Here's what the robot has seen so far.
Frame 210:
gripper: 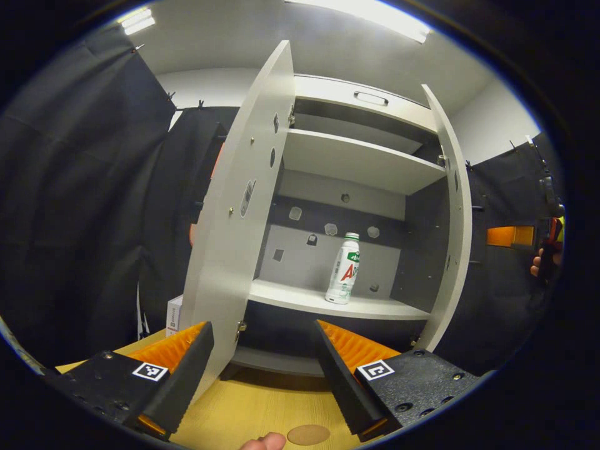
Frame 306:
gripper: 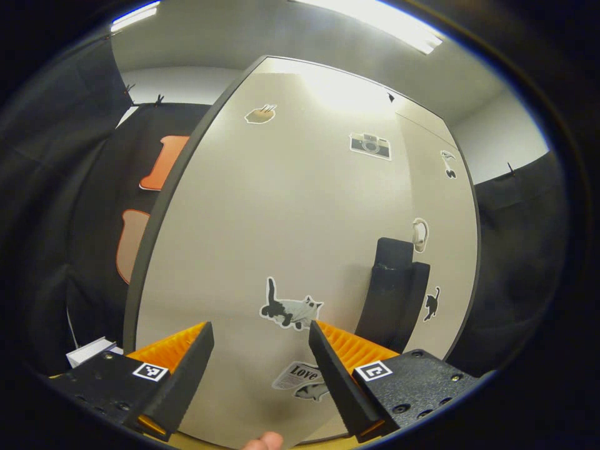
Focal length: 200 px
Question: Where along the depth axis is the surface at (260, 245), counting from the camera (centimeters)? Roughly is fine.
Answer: 19 cm

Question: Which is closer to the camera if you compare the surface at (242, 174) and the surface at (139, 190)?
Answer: The surface at (242, 174)

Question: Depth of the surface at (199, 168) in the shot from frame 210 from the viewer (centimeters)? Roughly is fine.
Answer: 86 cm

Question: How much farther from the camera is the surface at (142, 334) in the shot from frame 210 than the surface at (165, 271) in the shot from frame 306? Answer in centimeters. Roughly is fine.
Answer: 45 cm

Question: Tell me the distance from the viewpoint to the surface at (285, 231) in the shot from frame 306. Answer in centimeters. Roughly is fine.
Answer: 20 cm

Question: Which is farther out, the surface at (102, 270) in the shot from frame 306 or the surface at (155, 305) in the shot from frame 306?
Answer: The surface at (102, 270) in the shot from frame 306

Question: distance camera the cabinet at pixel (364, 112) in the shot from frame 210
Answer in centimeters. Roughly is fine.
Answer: 48 cm

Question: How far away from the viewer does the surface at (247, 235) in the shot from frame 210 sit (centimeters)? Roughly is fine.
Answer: 27 cm

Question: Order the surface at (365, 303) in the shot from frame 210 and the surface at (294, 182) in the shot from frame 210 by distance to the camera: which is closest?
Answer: The surface at (365, 303) in the shot from frame 210

